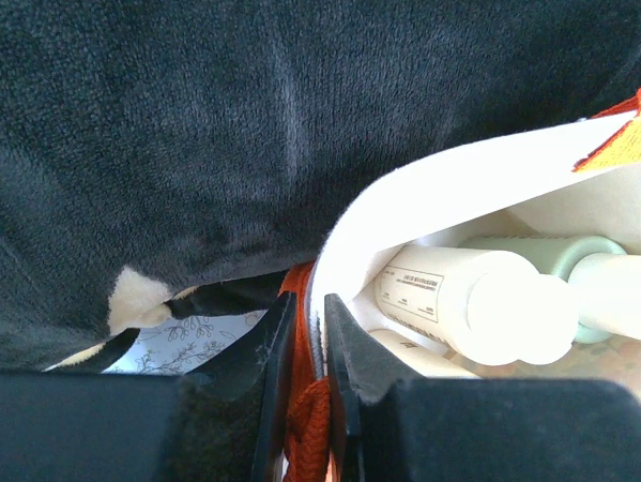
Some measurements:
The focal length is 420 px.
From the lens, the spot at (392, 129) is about 5.7 inches away.
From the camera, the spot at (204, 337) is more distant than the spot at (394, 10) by 7.7 inches.
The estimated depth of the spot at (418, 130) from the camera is 5.9 inches.
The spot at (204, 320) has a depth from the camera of 12.4 inches.
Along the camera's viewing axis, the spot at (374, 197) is 5.0 inches out.
